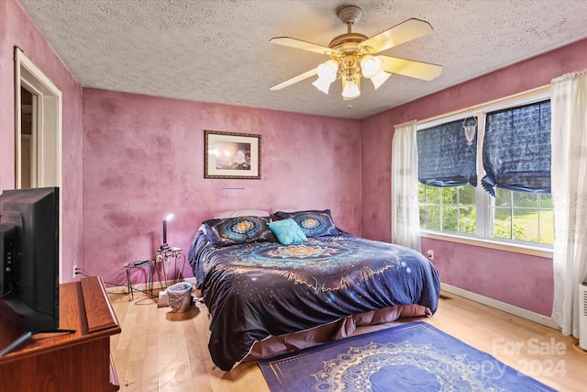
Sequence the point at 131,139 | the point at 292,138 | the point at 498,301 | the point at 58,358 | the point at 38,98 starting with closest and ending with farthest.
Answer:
the point at 58,358 < the point at 38,98 < the point at 498,301 < the point at 131,139 < the point at 292,138

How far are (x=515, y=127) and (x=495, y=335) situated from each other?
1.89 metres

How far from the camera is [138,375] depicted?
1.92 metres

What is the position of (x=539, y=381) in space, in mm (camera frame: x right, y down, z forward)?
(1527, 1149, 1813)

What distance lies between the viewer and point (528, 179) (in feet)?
8.75

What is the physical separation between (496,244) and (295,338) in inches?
87.1

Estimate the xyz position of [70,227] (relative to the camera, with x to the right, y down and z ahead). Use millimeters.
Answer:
(-2136, 298, 2797)

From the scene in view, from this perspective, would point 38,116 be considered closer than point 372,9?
No

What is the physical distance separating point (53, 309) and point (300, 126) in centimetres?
389

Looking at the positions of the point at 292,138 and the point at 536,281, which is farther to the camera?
the point at 292,138

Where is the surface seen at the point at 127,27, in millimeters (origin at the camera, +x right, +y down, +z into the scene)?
(-1180, -1203, 2084)

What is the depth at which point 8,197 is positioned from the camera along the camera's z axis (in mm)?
979

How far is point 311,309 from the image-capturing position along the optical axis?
83.0 inches

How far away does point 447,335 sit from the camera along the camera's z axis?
2.37 meters

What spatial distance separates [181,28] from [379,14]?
139cm

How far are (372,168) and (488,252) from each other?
2.00m

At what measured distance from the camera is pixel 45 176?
7.95ft

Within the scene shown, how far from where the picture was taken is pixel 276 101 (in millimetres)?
3812

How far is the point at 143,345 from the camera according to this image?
2.28 m

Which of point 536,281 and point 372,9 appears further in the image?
point 536,281

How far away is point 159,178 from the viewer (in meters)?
3.64

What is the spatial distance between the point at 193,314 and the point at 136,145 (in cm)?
209

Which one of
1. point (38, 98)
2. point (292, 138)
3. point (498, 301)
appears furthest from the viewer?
point (292, 138)
